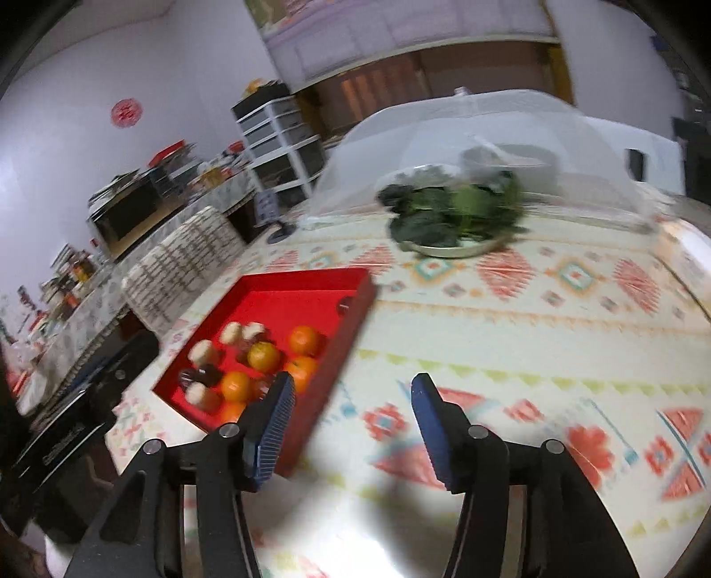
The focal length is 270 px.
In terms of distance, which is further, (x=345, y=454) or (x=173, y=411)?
(x=173, y=411)

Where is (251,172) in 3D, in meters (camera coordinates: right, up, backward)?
(-0.618, 0.836, -1.468)

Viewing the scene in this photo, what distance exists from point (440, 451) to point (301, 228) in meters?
0.575

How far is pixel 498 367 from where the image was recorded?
7.93 inches

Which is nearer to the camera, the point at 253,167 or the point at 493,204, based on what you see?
the point at 493,204

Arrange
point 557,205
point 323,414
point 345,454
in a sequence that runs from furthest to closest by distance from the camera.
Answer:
point 557,205 → point 323,414 → point 345,454

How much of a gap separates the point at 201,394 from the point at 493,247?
0.386 metres

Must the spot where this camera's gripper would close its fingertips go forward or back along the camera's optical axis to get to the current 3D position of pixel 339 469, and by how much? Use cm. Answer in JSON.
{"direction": "forward", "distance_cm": 5.5}

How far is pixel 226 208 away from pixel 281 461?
5.107 ft

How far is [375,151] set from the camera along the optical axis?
493 mm

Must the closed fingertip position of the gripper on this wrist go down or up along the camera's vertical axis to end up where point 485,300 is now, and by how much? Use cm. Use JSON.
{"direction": "up", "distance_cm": 4.3}

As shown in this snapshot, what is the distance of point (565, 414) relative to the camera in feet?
0.480

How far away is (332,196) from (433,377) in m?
0.447

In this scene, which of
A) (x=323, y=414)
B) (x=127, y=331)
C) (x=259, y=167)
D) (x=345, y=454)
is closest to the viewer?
(x=345, y=454)

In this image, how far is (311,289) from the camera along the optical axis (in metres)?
0.371

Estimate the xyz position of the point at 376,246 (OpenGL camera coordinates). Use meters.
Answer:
(0.039, 0.093, -0.412)

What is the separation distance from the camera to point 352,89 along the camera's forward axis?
4.108 feet

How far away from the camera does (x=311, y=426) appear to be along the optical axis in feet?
0.714

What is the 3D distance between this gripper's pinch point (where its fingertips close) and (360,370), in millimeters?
125

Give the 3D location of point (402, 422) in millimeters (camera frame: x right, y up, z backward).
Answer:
(40, -91, -198)

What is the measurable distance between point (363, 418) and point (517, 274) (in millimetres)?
227

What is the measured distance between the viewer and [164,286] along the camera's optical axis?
0.622 meters

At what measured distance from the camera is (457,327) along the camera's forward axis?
248 millimetres

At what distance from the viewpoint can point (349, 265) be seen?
1.309 ft

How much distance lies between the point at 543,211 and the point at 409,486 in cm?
41.3

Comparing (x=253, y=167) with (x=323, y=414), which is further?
(x=253, y=167)

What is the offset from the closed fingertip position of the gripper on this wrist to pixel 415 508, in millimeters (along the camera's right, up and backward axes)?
(42, -99, -15)
